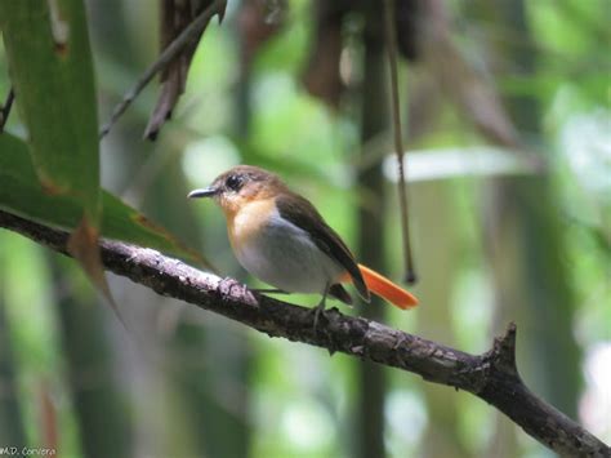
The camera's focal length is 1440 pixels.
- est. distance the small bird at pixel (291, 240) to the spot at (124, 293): 11.1 cm
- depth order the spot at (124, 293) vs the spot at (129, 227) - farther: The spot at (124, 293)
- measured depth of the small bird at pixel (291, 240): 69.7 cm
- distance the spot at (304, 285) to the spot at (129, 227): 23.0 cm
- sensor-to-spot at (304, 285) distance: 68.8 cm
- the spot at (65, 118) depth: 41.6 cm
